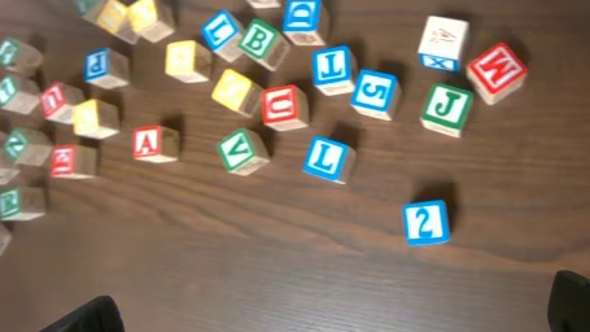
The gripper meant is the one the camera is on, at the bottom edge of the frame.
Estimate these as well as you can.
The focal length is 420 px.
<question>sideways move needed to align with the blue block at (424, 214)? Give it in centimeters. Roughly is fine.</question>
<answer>right 7</answer>
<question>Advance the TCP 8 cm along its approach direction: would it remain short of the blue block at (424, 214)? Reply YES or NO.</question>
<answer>YES</answer>
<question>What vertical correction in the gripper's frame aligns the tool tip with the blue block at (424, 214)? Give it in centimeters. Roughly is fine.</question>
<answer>down 9</answer>
